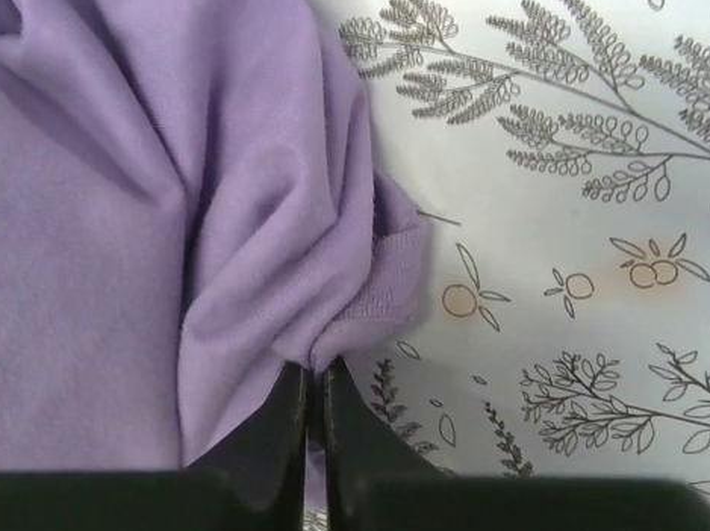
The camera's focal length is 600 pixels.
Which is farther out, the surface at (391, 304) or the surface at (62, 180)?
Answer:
surface at (391, 304)
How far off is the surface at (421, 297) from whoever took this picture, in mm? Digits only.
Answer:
151
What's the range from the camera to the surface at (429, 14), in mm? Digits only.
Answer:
144
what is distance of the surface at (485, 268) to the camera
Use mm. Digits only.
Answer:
143
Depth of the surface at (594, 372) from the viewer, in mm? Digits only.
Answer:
134
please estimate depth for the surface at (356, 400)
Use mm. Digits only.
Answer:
111
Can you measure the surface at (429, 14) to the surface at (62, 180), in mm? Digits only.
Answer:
92
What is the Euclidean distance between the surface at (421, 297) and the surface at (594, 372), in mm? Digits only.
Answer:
43
